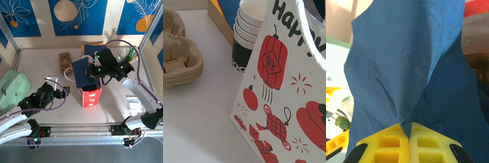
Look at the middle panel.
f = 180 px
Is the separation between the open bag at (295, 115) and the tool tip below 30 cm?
Yes
